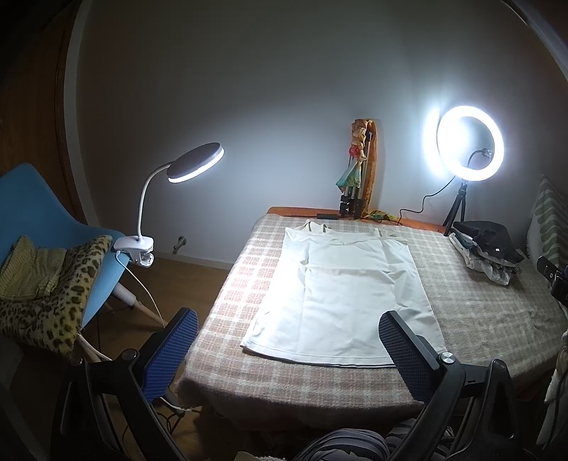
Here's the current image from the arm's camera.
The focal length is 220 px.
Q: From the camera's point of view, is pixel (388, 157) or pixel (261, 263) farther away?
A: Pixel (388, 157).
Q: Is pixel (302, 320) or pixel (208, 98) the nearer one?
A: Pixel (302, 320).
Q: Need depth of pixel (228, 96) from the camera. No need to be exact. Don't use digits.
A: Sixty centimetres.
